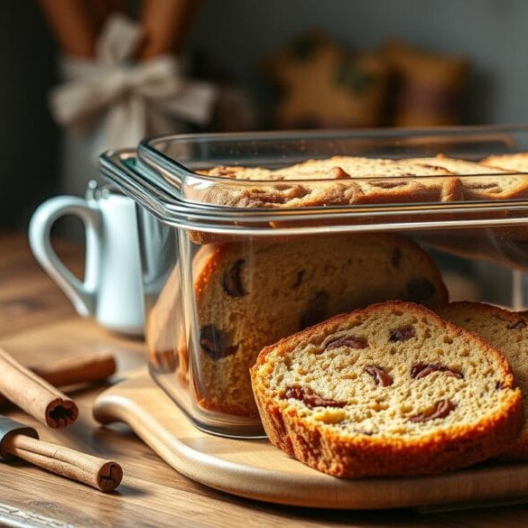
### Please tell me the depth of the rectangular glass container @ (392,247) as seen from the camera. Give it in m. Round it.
Its depth is about 0.58 metres.

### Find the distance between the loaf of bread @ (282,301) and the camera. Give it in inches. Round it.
The camera is 23 inches from the loaf of bread @ (282,301).

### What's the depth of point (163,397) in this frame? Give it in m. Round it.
0.62 metres, roughly.

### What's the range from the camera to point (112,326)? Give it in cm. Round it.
About 74 centimetres.

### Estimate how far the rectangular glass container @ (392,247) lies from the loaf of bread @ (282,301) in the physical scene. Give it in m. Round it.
About 0.04 metres apart.

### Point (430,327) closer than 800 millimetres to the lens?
Yes.

